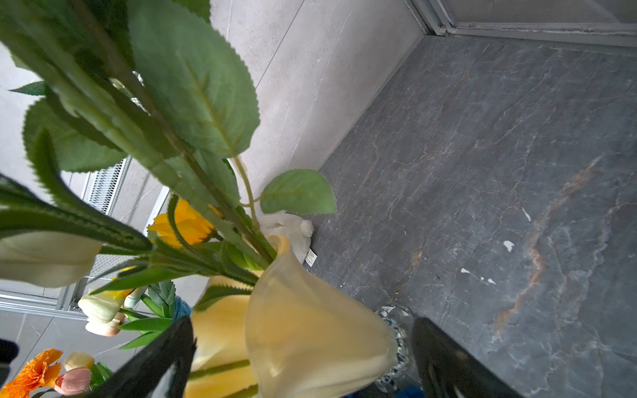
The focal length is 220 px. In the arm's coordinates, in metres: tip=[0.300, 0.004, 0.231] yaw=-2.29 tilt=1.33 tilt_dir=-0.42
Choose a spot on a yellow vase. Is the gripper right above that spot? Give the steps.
Yellow vase: at (321, 346)
Where the gripper would land: (497, 372)
Error right in the image ≈ -0.048 m
Error up in the image ≈ 0.007 m
Image right, in the arm's axes = (cos(yaw), sin(yaw)) = (cos(-2.29), sin(-2.29)) = (-0.659, -0.752)
Image up, in the arm's axes = (-sin(yaw), cos(yaw)) = (0.752, -0.659)
Move = error right × image right + error up × image up = -0.048 × (-0.659, -0.752) + 0.007 × (0.752, -0.659) = (0.037, 0.031) m
Target = tip + move = (0.300, 0.004) + (0.037, 0.031) = (0.337, 0.035) m
Length of the move = √(0.037² + 0.031²) = 0.048 m
Lined up (within 0.02 m)? 0.048 ≥ 0.02, so no
